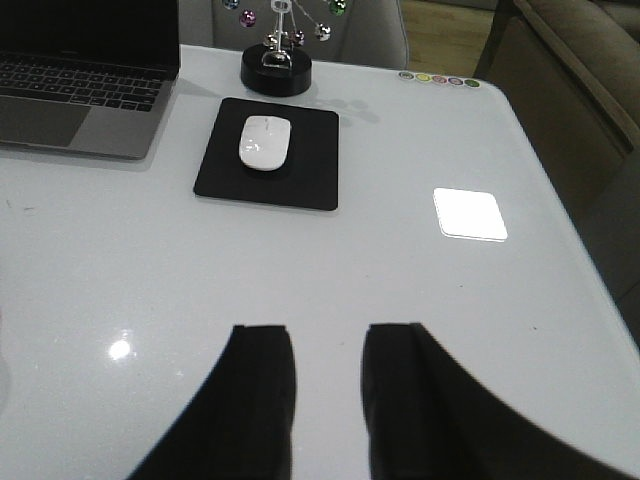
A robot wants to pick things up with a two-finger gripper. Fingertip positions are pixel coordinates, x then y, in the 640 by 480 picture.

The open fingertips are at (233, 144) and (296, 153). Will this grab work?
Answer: Yes

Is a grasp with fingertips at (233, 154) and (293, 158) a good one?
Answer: Yes

